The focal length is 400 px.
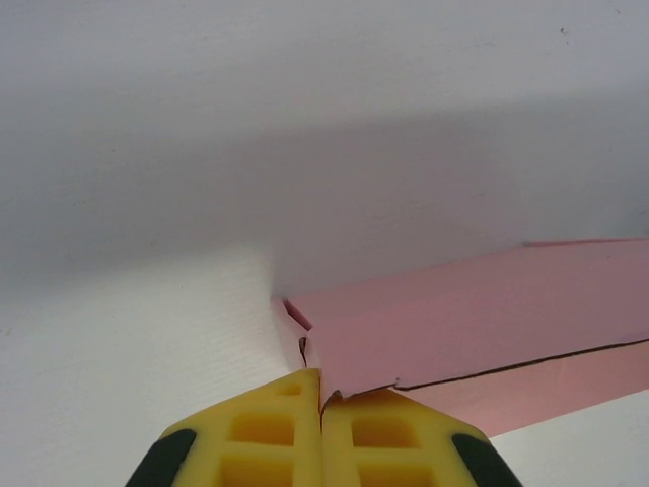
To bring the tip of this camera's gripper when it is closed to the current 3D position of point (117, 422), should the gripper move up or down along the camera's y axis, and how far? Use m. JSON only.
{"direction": "down", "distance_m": 0.050}

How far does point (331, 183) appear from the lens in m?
0.213

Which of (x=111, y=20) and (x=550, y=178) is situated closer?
(x=111, y=20)

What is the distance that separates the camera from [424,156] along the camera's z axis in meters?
0.224

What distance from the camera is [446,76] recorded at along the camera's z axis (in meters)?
0.229

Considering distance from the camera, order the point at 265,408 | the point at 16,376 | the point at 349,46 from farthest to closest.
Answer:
the point at 349,46 > the point at 16,376 > the point at 265,408

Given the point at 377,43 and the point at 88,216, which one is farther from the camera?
the point at 377,43

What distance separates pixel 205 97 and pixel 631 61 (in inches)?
10.50

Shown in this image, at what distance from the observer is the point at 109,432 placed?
186 millimetres

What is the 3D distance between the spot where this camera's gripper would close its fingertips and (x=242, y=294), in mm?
116

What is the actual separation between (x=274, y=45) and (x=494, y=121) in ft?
0.438

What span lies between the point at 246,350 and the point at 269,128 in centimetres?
11.5

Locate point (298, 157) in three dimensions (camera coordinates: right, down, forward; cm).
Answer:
(-1.2, -4.5, 21.1)

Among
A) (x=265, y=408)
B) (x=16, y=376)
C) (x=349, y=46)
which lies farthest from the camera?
(x=349, y=46)

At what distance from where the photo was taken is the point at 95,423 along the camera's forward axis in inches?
7.30

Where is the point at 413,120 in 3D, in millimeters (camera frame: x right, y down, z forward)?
(52, -70, 224)

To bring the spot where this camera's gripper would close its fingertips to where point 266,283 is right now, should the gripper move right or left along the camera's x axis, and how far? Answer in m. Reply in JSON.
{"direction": "left", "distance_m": 0.030}

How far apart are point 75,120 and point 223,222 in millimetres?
87

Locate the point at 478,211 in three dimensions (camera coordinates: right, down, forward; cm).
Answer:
(9.0, -1.8, 22.8)

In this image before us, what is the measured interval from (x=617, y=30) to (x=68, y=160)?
13.07 inches

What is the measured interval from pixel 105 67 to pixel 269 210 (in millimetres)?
107

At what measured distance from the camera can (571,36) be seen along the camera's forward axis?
9.70 inches

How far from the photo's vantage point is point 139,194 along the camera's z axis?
19.5cm

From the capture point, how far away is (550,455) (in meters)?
0.226

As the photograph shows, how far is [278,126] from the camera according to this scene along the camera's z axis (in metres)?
0.210

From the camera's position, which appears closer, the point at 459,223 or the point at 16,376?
the point at 16,376

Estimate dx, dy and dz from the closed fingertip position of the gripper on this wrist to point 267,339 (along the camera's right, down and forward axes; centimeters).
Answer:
(-2.9, 1.4, 10.9)
